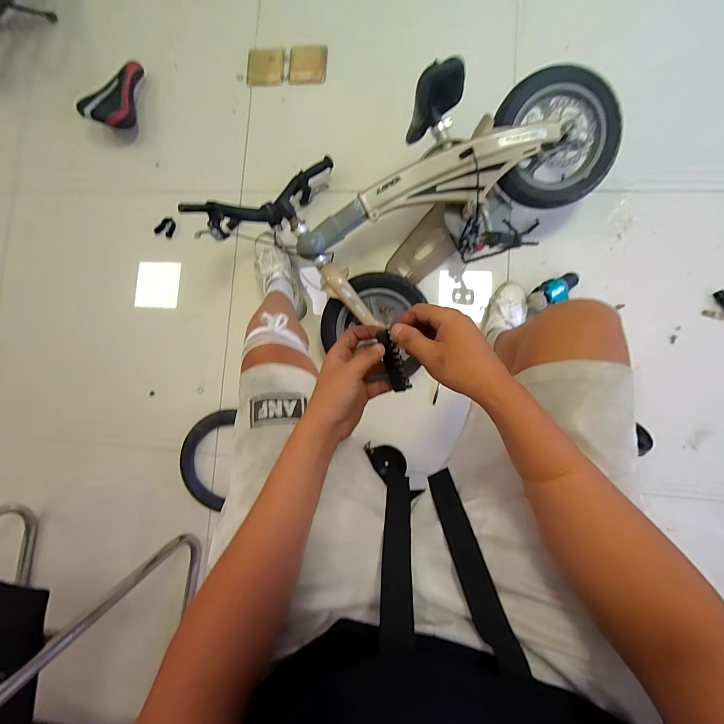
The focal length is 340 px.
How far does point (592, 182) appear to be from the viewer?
799mm

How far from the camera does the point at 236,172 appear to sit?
1058 mm

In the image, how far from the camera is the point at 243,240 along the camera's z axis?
1026 millimetres

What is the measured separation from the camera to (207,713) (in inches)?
9.74

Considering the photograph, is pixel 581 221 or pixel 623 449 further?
pixel 581 221

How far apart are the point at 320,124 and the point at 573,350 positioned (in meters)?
1.043

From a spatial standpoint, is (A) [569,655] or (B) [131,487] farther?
(B) [131,487]

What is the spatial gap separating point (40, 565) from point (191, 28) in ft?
5.773

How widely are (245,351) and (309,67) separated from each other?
1.069 metres

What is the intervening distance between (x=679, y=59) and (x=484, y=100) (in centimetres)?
104.4

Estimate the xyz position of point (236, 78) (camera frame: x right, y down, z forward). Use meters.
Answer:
(-0.401, -0.908, 1.090)

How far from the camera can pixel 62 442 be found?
1.128 metres

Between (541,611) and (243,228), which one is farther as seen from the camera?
(243,228)

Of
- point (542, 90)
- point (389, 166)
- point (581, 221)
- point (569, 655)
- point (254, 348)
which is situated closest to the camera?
point (569, 655)

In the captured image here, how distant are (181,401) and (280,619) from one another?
143.2 cm

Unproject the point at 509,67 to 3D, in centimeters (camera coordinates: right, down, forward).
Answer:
(43.9, -87.2, 100.9)

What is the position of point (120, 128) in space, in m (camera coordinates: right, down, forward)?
(-0.779, -0.754, 1.098)

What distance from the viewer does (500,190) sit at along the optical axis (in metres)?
0.850

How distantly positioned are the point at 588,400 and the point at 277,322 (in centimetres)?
44.9

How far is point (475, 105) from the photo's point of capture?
1.012 m

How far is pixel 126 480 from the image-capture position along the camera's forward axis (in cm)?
134.4

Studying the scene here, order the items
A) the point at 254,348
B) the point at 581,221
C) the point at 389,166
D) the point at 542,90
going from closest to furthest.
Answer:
the point at 254,348 → the point at 542,90 → the point at 581,221 → the point at 389,166

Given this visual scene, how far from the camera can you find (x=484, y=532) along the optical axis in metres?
0.371
